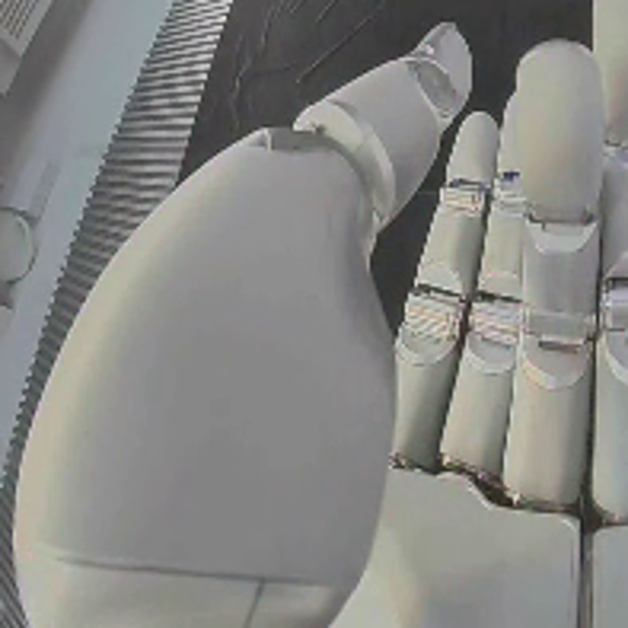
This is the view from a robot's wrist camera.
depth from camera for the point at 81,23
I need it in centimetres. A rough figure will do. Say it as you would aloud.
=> one hundred sixty-one centimetres
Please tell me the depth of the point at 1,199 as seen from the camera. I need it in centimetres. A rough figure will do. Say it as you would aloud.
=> one hundred fifty-two centimetres
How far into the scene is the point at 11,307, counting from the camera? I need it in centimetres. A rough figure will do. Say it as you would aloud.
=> one hundred thirty-two centimetres
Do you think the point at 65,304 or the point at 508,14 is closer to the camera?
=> the point at 508,14
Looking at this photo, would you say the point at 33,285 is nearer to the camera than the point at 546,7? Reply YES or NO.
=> NO
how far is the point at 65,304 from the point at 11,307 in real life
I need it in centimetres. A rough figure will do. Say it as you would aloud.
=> thirty-four centimetres
